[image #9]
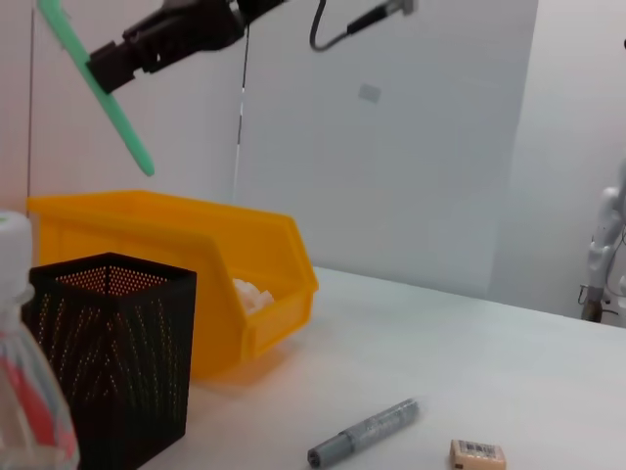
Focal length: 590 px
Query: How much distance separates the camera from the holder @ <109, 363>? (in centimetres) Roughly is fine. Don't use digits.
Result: Thirty-two centimetres
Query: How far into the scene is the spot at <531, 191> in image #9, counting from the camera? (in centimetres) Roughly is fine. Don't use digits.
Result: Two hundred thirty-five centimetres
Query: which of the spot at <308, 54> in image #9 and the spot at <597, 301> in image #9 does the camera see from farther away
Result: The spot at <597, 301> in image #9
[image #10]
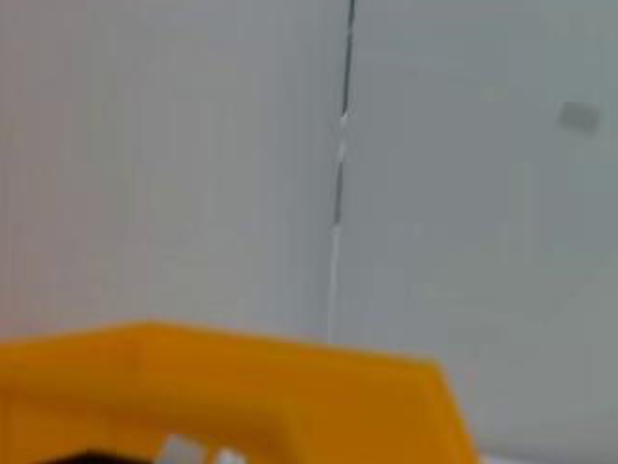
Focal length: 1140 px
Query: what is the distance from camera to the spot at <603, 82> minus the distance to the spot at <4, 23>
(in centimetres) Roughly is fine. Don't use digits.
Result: Twenty-three centimetres
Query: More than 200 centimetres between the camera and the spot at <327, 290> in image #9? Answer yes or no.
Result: No
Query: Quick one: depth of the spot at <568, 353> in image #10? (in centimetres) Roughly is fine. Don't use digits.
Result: Eighty-seven centimetres
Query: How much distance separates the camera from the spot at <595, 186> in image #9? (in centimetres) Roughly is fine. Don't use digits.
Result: Two hundred twenty-seven centimetres
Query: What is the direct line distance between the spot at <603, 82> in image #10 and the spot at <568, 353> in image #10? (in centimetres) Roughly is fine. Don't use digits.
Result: Twenty-one centimetres
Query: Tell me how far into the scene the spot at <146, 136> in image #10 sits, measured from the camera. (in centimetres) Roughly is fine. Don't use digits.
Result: Seventy-three centimetres
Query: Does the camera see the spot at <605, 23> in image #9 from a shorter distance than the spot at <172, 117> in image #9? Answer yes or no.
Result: No
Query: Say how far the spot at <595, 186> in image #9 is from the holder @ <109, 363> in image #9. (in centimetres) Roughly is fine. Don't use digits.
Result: Two hundred thirty-one centimetres
